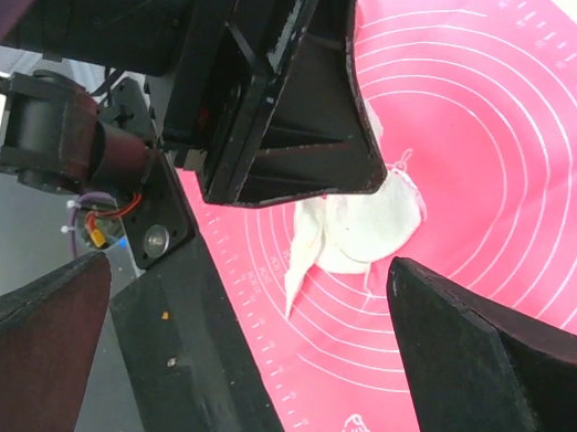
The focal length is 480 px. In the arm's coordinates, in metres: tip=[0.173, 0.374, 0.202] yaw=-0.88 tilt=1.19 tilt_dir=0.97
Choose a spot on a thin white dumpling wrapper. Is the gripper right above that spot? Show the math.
Thin white dumpling wrapper: pixel (373, 222)
Spot straight below the gripper: (421, 291)
Gap right in the picture ≈ -0.028 m
Gap up in the picture ≈ 0.046 m
Picture right, in the arm's axes = (cos(yaw), sin(yaw)) = (cos(-0.88), sin(-0.88)) = (0.637, -0.771)
Picture up, in the arm's axes = (-sin(yaw), cos(yaw)) = (0.771, 0.637)
Move = gap right × picture right + gap up × picture up = -0.028 × (0.637, -0.771) + 0.046 × (0.771, 0.637) = (0.018, 0.051) m
Goal = tip + move = (0.173, 0.374) + (0.018, 0.051) = (0.191, 0.425) m
Distance to move = √(0.018² + 0.051²) = 0.054 m
Lined up (within 0.02 m)? 0.054 ≥ 0.02, so no
